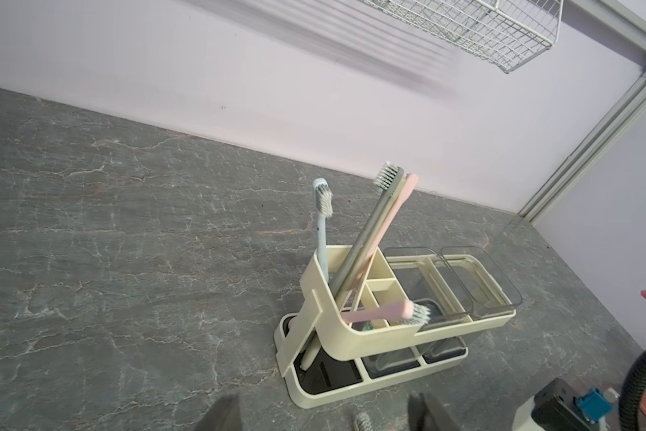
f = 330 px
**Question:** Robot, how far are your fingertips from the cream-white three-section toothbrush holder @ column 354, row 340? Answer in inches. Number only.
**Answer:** 5.7

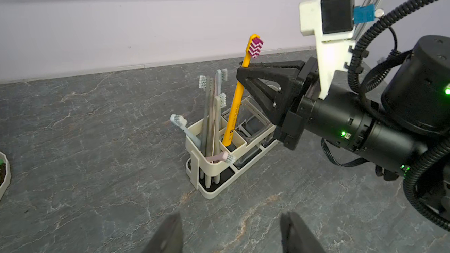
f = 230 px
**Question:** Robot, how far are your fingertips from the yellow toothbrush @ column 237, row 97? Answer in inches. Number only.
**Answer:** 8.9

